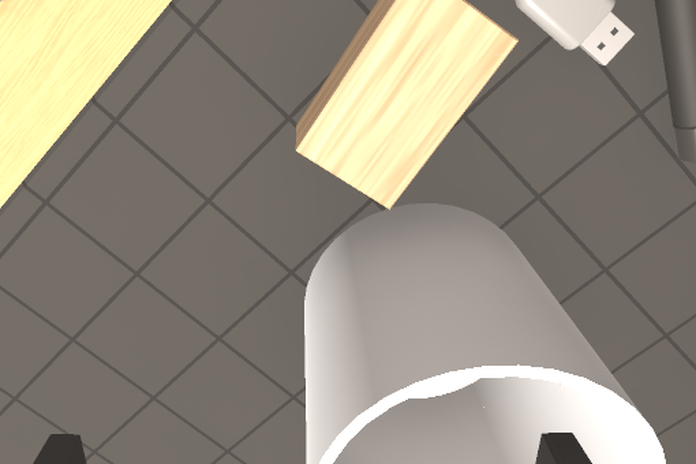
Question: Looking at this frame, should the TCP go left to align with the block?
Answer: Nope

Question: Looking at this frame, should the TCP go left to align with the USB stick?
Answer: Nope

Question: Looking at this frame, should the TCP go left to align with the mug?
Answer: Nope

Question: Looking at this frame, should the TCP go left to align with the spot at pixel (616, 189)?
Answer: Nope

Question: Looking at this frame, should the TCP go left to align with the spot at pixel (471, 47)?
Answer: Nope

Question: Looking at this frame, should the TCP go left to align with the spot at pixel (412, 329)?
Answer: Nope

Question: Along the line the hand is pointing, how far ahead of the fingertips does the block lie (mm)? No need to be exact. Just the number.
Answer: 73

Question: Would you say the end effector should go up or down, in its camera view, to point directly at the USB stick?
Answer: up

